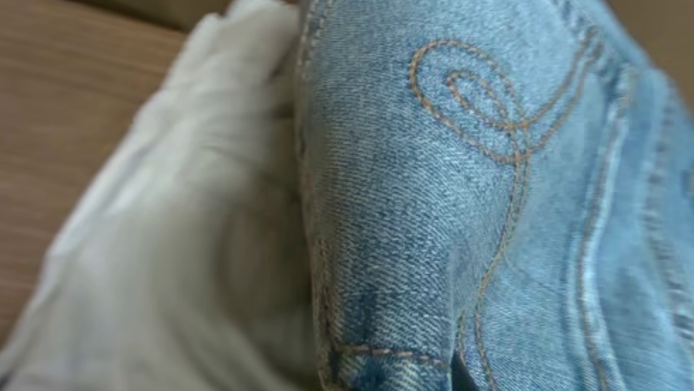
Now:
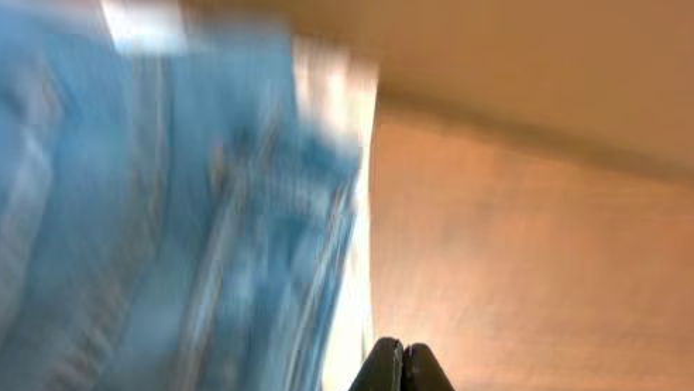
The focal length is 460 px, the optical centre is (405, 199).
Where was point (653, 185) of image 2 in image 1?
out of view
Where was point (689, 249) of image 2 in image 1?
out of view
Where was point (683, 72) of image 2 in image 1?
out of view
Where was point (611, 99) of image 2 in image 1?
out of view
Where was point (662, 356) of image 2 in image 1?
out of view
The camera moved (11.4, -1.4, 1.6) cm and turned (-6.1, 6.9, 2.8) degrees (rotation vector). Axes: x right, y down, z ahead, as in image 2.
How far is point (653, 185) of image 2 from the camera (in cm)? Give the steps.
Same point in image 1: out of view, so can't triangulate
Depth ≈ 35.7 cm
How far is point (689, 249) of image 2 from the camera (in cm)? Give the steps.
Same point in image 1: out of view, so can't triangulate
Depth ≈ 35.1 cm
